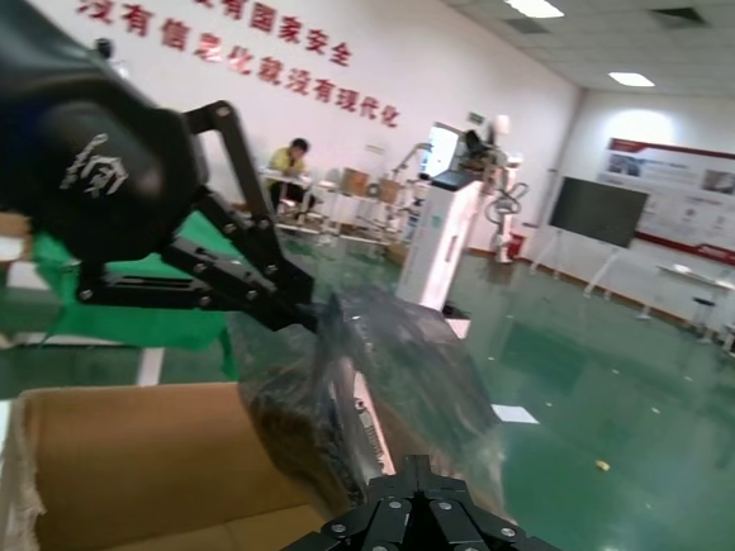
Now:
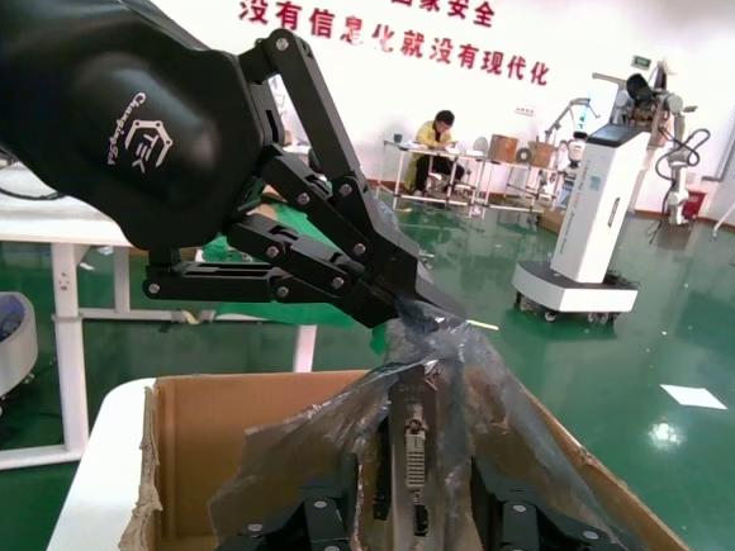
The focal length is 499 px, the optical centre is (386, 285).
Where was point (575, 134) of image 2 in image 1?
[420, 175]
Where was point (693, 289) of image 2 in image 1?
[515, 320]
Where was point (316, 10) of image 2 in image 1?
[169, 20]
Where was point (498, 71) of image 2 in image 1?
[352, 109]
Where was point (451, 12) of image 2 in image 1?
[309, 46]
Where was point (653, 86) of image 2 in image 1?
[484, 142]
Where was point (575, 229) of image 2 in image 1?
[419, 262]
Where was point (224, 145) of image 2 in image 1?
[169, 182]
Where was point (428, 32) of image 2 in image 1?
[286, 62]
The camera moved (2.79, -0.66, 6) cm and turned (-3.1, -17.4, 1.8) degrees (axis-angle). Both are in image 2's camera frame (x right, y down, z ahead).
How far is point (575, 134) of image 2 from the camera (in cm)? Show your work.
In image 1: (420, 175)
Lens distortion: small
Corrected for the turn = (420, 175) rotated by (3.1, 17.4, -1.8) degrees = (578, 134)
Disparity in x = 578 - 575 = 3 px, too small to triangulate
Depth: about 626.9 cm
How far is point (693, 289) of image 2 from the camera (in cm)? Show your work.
In image 1: (515, 320)
Lens distortion: small
Corrected for the turn = (515, 320) rotated by (3.1, 17.4, -1.8) degrees = (697, 288)
Disparity in x = 697 - 693 = 4 px, too small to triangulate
Depth: about 423.2 cm
